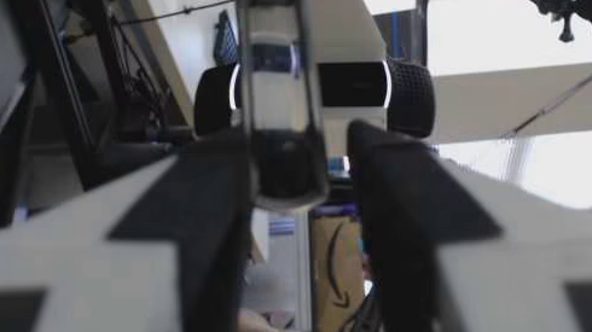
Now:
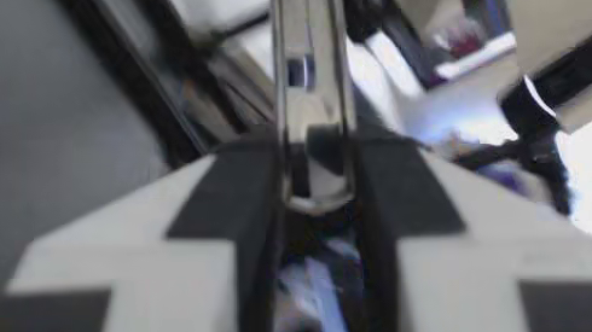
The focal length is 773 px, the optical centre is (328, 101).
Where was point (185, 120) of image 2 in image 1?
[62, 50]
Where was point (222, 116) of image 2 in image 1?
[101, 56]
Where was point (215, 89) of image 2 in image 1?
[102, 27]
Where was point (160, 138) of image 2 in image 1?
[29, 60]
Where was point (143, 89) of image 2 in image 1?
[27, 4]
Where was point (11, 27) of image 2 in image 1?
out of view
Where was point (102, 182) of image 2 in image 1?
out of view
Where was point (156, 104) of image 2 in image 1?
[36, 24]
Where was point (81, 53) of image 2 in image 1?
out of view
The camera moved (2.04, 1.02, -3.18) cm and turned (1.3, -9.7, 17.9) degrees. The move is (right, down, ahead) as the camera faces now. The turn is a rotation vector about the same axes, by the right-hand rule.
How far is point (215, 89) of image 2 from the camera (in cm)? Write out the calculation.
Same point in image 1: (102, 27)
Lens distortion: small
With the camera's turn undone = (102, 27) rotated by (-1.3, 9.7, -17.9) degrees = (228, 97)
Disparity in x = 228 − 215 = 13 px
Pixels from centre = 228 − 328 = -100 px
Depth = (focal length × move right − pixels from centre × move ahead) ÷ disparity = (773 × 2.04 − (-100) × (-3.18)) ÷ 13 = (1576.92 − 318) ÷ 13 = 1258.92 ÷ 13 = 96.8 cm
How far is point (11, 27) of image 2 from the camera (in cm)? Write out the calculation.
Same point in image 1: out of view, so can't triangulate
Depth ≈ 61.8 cm
